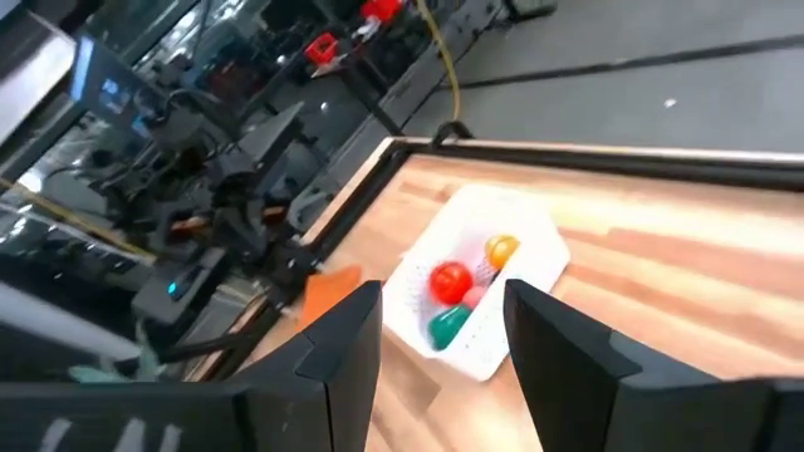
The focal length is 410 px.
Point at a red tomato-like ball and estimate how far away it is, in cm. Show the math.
Pixel: (450, 278)
Opposite edges: (437, 299), (462, 264)
Apparent size = sqrt((462 - 437)^2 + (299 - 264)^2) = 43 px
Real size ≈ 5.3 cm
Depth = focal length * real size / apparent size = 410 * 5.3 / 43 = 50.5 cm
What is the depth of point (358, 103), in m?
4.025
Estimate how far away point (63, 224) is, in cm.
315.0
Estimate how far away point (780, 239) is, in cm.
33.1
